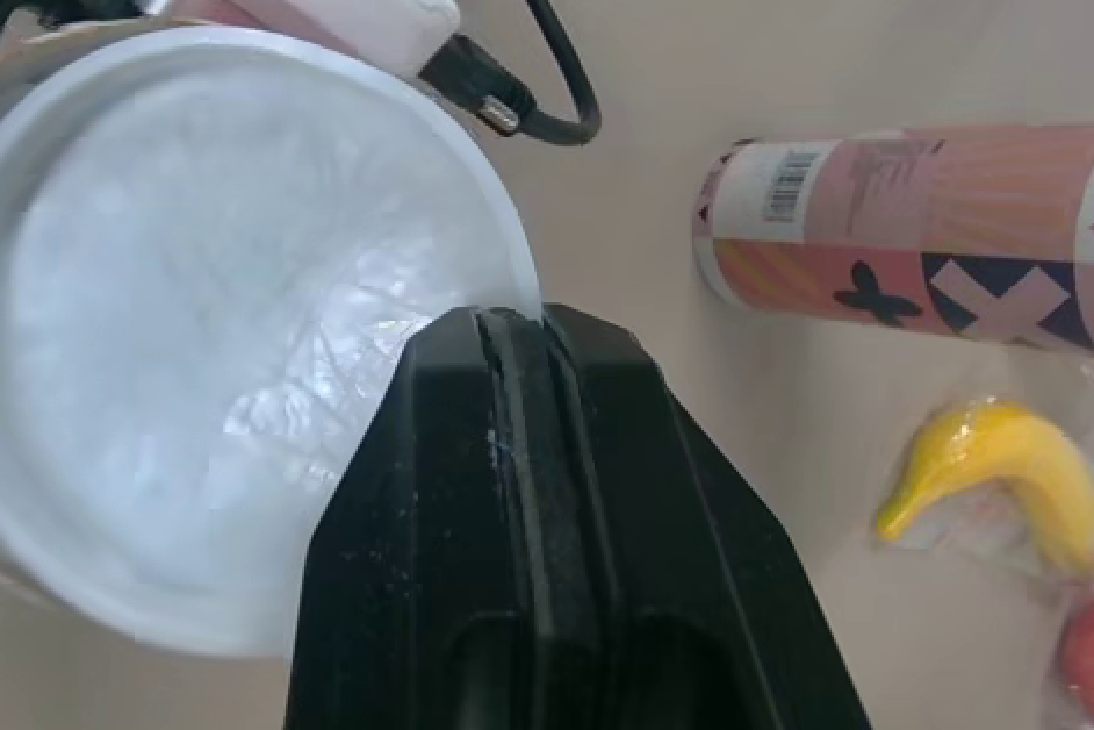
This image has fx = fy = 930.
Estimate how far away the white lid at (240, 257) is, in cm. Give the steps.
Actual size: about 6.3 cm
Opposite edges: (15, 557), (379, 72)
Size in the image = sqrt((379 - 15)^2 + (557 - 72)^2) = 606 px
Depth = focal length * actual size / size in the image = 930 * 6.3 / 606 = 9.7 cm
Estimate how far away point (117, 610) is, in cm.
9.5
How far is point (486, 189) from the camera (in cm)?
10.8
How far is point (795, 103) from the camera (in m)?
0.36
